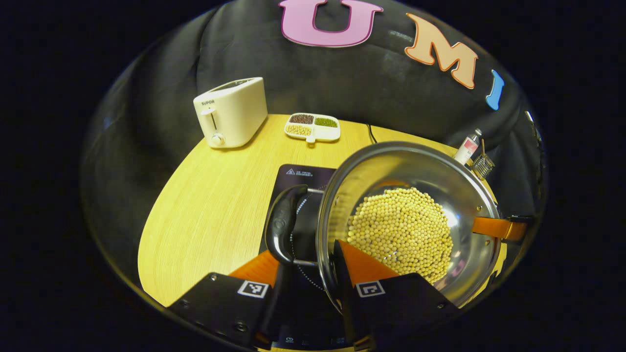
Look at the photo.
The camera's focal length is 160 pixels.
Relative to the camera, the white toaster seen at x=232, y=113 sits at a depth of 23.9 cm.
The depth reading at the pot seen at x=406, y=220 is 17.7 cm.
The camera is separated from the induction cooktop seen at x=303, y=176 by 24.0 cm.
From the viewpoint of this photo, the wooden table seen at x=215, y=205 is 22.0 cm away.
